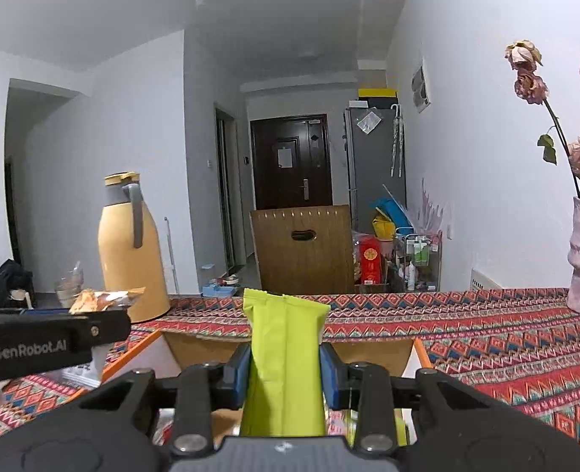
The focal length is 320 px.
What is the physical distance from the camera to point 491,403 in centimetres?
5.9

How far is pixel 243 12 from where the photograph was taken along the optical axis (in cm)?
239.0

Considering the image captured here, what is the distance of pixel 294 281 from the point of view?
1207 millimetres

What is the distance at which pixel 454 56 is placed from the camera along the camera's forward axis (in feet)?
4.38

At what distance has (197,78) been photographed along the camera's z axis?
9.566ft

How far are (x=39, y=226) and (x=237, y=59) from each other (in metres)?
3.22

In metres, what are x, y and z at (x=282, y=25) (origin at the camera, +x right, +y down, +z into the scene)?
(-0.066, -2.183, 2.723)

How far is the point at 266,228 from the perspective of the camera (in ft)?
3.98

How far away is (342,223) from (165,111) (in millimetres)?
2271

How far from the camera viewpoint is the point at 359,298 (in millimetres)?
633

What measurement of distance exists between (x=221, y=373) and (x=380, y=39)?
11.688 feet

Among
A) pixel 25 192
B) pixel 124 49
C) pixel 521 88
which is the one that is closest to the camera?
pixel 521 88

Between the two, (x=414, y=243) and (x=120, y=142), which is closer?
(x=414, y=243)

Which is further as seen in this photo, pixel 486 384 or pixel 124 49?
pixel 124 49

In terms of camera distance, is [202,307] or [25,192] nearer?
[202,307]

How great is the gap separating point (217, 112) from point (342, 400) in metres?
3.90

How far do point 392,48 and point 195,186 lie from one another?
244.3 cm

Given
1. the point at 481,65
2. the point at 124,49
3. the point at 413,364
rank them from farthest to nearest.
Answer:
1. the point at 124,49
2. the point at 481,65
3. the point at 413,364

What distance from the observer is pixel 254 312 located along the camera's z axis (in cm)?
14.9

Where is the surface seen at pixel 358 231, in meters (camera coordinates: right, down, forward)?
(0.674, -0.055, 3.055)

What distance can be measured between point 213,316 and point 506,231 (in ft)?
3.76

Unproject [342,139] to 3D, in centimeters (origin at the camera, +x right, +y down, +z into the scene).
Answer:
(80.4, -148.9, 466.9)

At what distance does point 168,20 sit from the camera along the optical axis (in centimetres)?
229.6
